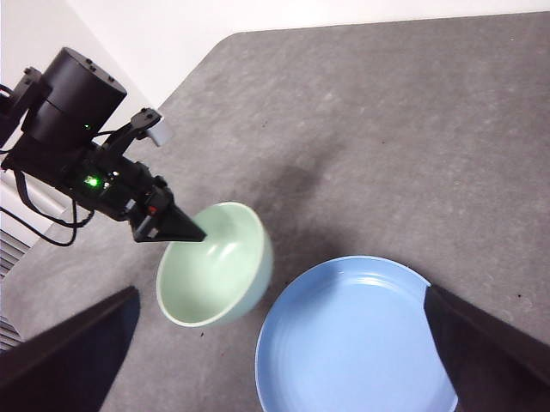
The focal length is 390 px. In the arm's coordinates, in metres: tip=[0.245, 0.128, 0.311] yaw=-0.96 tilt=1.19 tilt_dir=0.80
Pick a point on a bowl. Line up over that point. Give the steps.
Bowl: at (215, 264)
Going straight down, the gripper lands: below the picture
Gap right in the picture ~ -0.182 m
Gap up in the picture ~ 0.198 m
Picture right, in the arm's axes = (cos(yaw), sin(yaw)) = (cos(-0.96), sin(-0.96)) = (0.574, -0.819)
Picture up, in the arm's axes = (-sin(yaw), cos(yaw)) = (0.819, 0.574)
Move = gap right * picture right + gap up * picture up = -0.182 * (0.574, -0.819) + 0.198 * (0.819, 0.574) = (0.058, 0.263) m
New position = tip + move = (0.245, 0.128) + (0.058, 0.263) = (0.303, 0.391) m
Distance to move = sqrt(0.058**2 + 0.263**2) = 0.269 m
Lined up to begin with (within 0.02 m)? 0.269 >= 0.02, so no
